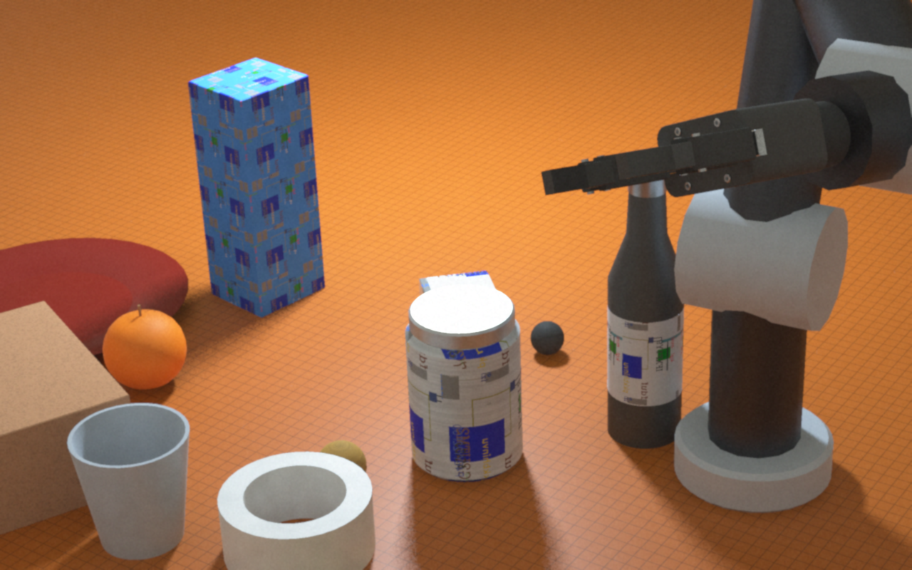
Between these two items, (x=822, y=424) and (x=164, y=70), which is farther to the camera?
(x=164, y=70)

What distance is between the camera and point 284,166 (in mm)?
1626

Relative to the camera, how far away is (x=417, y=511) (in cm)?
137.6

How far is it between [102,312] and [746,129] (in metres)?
0.85

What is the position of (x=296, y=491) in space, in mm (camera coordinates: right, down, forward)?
(-120, 156, 1362)

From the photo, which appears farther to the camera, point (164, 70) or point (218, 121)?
point (164, 70)

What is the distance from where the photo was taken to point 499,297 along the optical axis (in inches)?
54.94

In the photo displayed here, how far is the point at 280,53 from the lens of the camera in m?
2.29

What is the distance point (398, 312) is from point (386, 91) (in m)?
0.56

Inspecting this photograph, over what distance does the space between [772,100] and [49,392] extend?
58.9cm

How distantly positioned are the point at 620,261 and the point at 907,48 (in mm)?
321

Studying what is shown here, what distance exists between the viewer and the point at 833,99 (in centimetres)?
110.5

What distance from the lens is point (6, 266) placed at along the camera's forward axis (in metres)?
1.75

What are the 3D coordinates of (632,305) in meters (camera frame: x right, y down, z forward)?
(0.136, 0.016, 1.386)

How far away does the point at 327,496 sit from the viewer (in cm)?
135.8

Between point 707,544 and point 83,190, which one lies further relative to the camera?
point 83,190

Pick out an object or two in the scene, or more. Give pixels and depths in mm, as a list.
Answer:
- jar (464, 382): 1361 mm
- cup (138, 492): 1297 mm

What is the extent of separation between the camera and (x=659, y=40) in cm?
228.5
